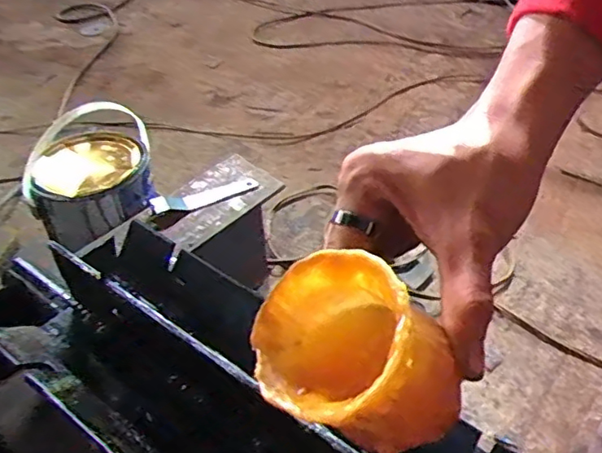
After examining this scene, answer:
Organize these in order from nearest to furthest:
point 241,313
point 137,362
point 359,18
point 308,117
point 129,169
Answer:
point 137,362
point 241,313
point 129,169
point 308,117
point 359,18

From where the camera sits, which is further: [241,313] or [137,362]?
[241,313]

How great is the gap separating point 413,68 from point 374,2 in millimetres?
505

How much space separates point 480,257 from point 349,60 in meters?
1.32

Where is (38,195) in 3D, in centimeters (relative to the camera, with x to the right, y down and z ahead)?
(-32.5, -3.9, 73.9)

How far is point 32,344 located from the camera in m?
0.47

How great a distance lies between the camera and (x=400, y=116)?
131.2 centimetres

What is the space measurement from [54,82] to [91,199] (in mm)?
741

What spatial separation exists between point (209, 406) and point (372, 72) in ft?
3.74

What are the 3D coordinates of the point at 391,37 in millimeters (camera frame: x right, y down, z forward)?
(260, -542, 1706)

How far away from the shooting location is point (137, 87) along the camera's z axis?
135.8 centimetres

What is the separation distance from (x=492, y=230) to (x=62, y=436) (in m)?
0.40

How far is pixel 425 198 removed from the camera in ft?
0.83

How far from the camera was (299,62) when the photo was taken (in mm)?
1488

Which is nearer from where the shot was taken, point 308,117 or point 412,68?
point 308,117

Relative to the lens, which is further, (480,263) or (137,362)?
(137,362)

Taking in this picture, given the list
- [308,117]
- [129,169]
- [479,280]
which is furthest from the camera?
[308,117]

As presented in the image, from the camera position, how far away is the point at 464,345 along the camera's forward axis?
233mm

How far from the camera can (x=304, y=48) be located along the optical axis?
1.57 m

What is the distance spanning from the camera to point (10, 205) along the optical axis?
101.5 cm

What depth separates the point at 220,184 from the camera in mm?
754

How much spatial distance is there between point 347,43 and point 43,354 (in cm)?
132.4

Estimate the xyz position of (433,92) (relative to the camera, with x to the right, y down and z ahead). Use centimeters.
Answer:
(30.9, -31.3, 139.2)
